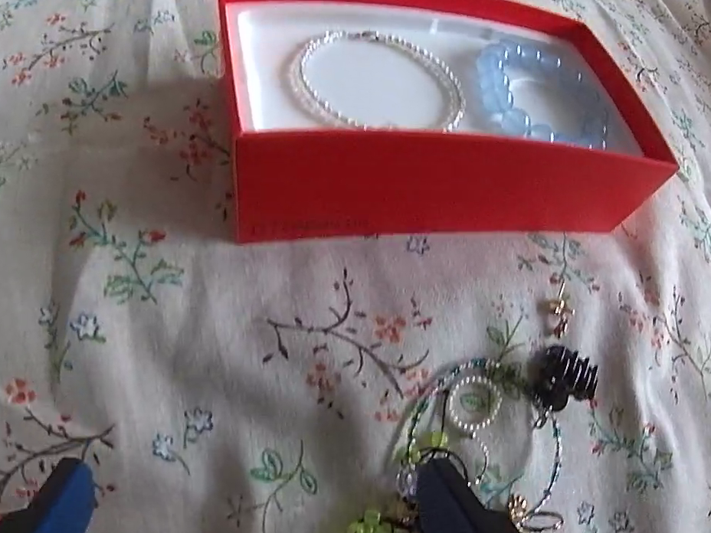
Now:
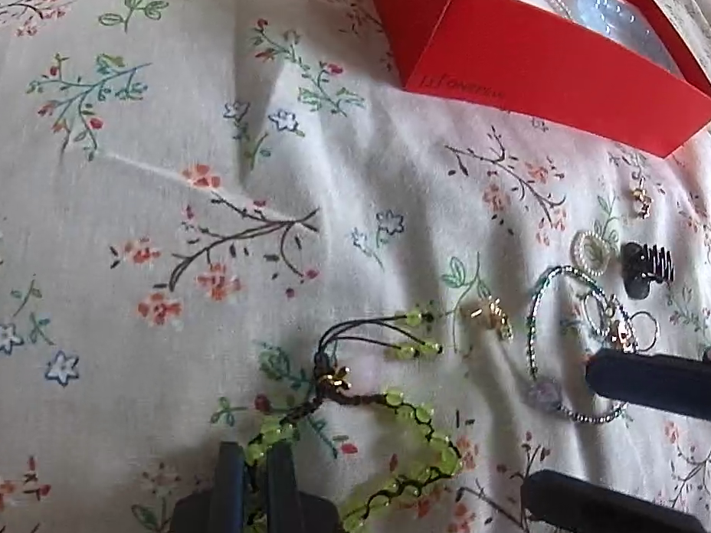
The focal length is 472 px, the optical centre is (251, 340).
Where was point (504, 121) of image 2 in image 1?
[365, 255]
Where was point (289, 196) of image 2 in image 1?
[90, 409]
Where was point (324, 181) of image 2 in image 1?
[124, 388]
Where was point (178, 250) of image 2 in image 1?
[1, 466]
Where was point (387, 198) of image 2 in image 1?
[194, 394]
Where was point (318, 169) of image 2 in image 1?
[120, 375]
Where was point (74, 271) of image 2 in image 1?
out of view
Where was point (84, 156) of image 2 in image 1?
out of view
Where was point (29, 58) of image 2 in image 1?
out of view
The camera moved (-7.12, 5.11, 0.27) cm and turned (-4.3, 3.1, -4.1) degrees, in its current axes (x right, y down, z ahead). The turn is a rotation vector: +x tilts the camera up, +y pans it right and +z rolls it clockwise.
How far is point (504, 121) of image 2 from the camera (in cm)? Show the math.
In image 1: (365, 255)
Lens distortion: too large to triangulate
Depth by eye: about 16.1 cm
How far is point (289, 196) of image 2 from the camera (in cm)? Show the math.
In image 1: (90, 409)
Lens distortion: too large to triangulate
Depth by eye: about 13.9 cm
